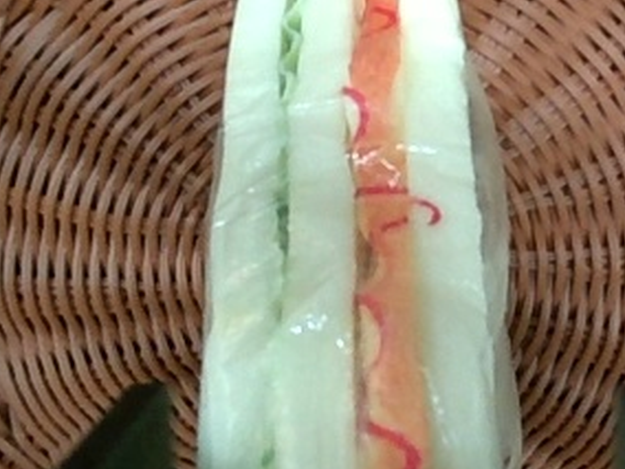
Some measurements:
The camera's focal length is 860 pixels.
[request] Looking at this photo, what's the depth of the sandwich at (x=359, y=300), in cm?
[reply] 14.5 centimeters
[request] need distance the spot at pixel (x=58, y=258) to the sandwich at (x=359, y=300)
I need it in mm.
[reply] 134 millimeters
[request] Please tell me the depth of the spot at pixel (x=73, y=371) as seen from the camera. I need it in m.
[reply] 0.264 meters
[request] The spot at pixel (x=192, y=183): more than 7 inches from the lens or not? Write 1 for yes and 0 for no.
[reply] 1
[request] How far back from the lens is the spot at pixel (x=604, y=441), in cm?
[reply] 24.2 centimeters
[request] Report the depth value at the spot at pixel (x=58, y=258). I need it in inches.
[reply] 10.0 inches
